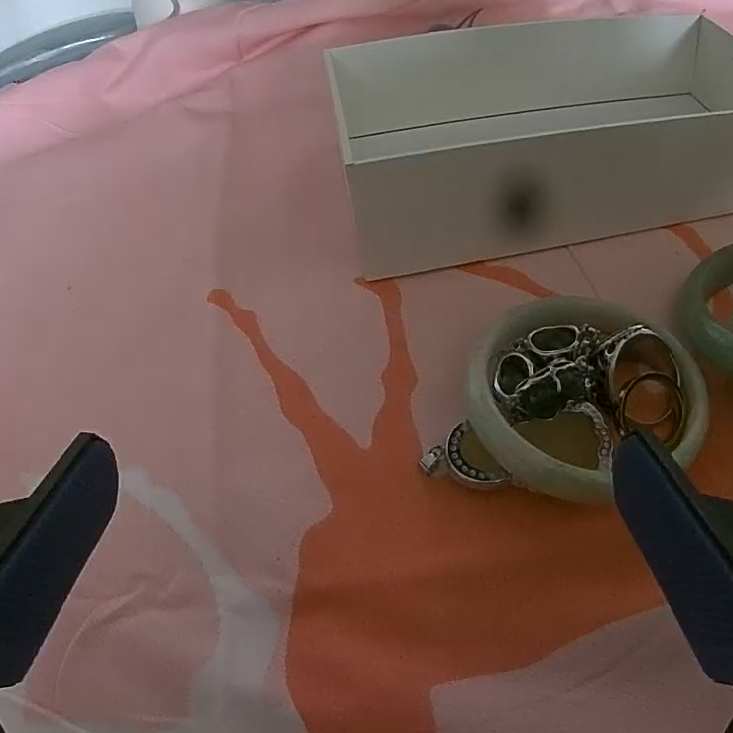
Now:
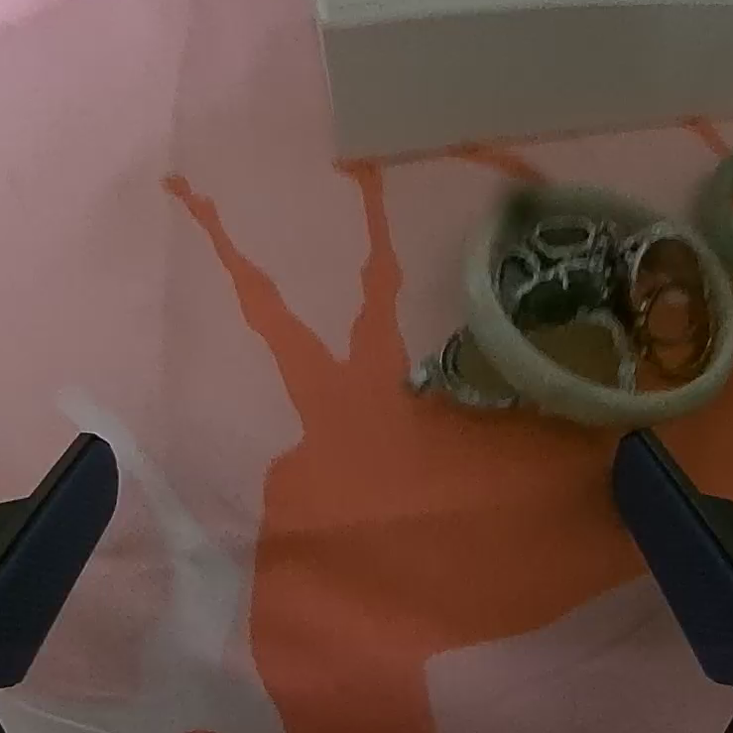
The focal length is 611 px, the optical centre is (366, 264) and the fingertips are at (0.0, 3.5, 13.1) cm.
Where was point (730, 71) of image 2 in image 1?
[707, 181]
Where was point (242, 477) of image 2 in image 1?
[281, 543]
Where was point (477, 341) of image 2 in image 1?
[476, 433]
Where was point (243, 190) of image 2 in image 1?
[280, 302]
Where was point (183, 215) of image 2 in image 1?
[227, 324]
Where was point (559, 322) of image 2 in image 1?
[549, 414]
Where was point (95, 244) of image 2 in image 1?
[150, 347]
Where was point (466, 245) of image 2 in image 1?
[470, 352]
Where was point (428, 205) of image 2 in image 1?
[440, 317]
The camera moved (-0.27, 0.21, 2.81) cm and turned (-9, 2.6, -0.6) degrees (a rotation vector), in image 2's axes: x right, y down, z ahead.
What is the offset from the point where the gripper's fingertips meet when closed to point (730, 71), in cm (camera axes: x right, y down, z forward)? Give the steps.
In image 1: (707, 181)
Lens distortion: too large to triangulate
Depth by eye ≈ 16.5 cm
Right of the camera ≈ 11.8 cm
Down from the camera ≈ -6.2 cm
From the fingertips = (right, down, depth) - fingertips = (11.8, -6.2, 16.5) - (0.0, 3.5, 13.1) = (11.8, -9.7, 3.4) cm
Between the fingers? no
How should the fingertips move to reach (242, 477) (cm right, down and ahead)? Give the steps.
In image 1: (281, 543)
Lens distortion: too large to triangulate
Depth by eye ≈ 12.1 cm
Right of the camera ≈ -2.6 cm
Down from the camera ≈ 4.5 cm
From the fingertips = (right, down, depth) - fingertips = (-2.6, 4.5, 12.1) - (0.0, 3.5, 13.1) = (-2.6, 1.0, -1.0) cm
Between the fingers? maybe
